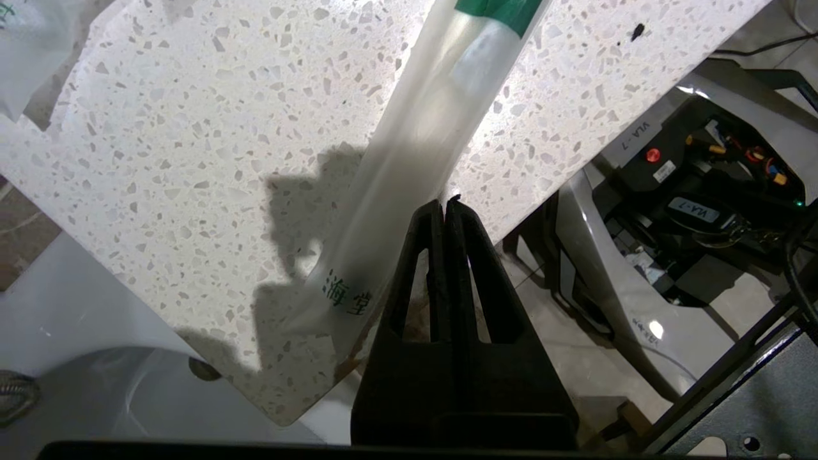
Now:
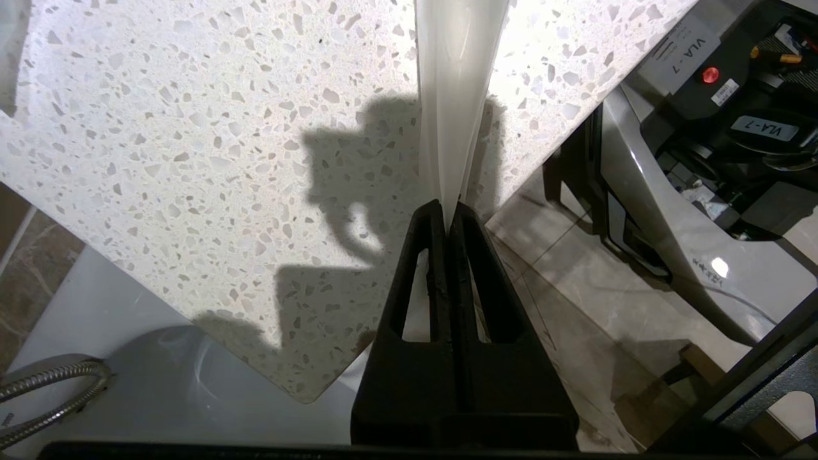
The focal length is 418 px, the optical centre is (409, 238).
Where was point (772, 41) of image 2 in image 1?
[703, 133]
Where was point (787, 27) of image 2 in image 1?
[715, 122]
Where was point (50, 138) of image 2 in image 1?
[77, 154]
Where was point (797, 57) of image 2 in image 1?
[722, 149]
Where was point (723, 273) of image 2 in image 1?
[659, 335]
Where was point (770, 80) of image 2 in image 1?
[701, 165]
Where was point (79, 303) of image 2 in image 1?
[20, 314]
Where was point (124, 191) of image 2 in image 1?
[140, 210]
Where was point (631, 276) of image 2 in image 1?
[577, 332]
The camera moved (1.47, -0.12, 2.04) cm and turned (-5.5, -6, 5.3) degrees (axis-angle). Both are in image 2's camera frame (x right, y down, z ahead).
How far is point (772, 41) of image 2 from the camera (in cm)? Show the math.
Same point in image 1: (703, 133)
Lens distortion: small
Without the rotation = (703, 133) rotated by (5.5, 6, -5.3) degrees = (771, 45)
Parallax in y = 45 - 41 = 4 px, too small to triangulate
Estimated depth ≈ 72.1 cm
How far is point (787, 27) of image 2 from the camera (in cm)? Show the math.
Same point in image 1: (715, 122)
Lens distortion: small
Without the rotation = (715, 122) rotated by (5.5, 6, -5.3) degrees = (786, 31)
Parallax in y = 31 - 27 = 4 px, too small to triangulate
Estimated depth ≈ 71.0 cm
